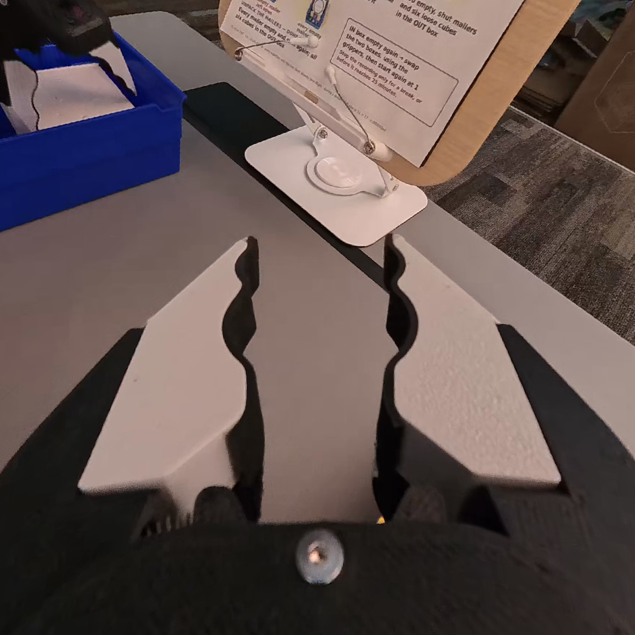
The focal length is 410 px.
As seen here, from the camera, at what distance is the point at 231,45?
426 millimetres

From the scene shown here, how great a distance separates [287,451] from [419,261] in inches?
10.22

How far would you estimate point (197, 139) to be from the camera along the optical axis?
1.753 ft

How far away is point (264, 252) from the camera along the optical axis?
44.7cm

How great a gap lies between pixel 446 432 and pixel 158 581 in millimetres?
47

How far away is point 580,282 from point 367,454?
159.9 centimetres

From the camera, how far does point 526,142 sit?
7.085ft

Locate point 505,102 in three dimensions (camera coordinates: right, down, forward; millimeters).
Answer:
(147, -169, 296)

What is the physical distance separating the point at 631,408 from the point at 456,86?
36.1 cm

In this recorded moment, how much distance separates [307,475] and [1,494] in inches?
11.24

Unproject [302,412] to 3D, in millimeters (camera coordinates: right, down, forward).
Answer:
(-12, 78, 357)

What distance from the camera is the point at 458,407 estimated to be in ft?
0.247

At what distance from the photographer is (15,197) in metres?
0.380

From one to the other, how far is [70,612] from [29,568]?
0.47 inches

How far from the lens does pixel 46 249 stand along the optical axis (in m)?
0.401

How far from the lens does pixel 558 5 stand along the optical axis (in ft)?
0.839

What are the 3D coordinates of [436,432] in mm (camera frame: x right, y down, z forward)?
(20, 19, 71)

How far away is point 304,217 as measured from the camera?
0.488m
